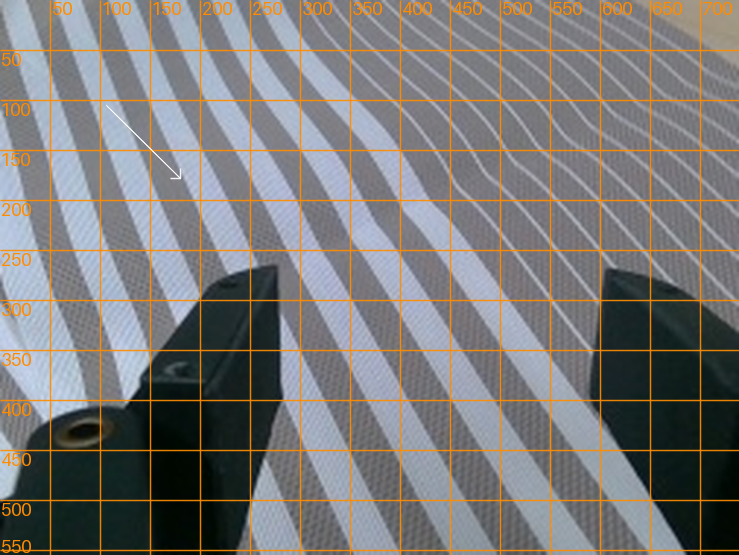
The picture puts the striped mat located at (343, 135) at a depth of 26.9 centimetres.
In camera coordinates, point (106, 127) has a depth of 27.9 centimetres.
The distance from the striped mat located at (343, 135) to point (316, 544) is 16.3 centimetres.
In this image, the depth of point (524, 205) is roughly 23.6 centimetres.
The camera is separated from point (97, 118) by 28.0 centimetres.
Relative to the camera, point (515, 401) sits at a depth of 19.3 centimetres.
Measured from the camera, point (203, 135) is 27.7 centimetres away.
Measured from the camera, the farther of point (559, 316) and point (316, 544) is point (559, 316).
